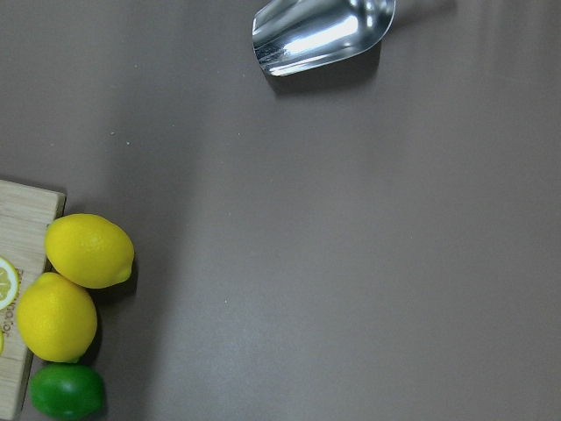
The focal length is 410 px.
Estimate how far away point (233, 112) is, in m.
0.438
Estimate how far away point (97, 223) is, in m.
0.392
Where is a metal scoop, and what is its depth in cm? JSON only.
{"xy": [301, 35], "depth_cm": 42.2}
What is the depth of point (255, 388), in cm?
43.7
